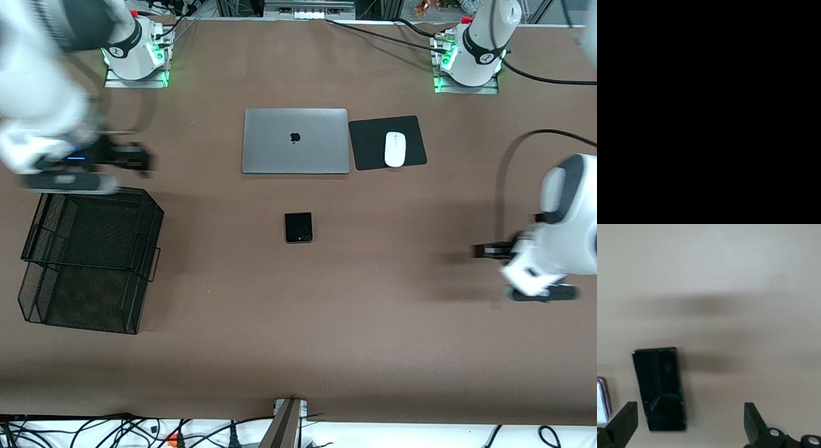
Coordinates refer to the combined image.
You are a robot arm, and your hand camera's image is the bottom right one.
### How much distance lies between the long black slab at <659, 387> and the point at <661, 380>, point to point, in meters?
0.015 m or so.

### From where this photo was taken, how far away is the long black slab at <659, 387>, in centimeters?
About 29.6 cm from the camera.

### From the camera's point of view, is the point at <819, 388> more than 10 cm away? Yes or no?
Yes

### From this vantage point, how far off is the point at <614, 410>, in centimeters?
The point at <614, 410> sits about 32.9 cm away.

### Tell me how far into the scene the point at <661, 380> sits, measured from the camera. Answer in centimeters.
29.2 cm.

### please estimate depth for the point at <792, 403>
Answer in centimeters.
About 30.7 cm from the camera.

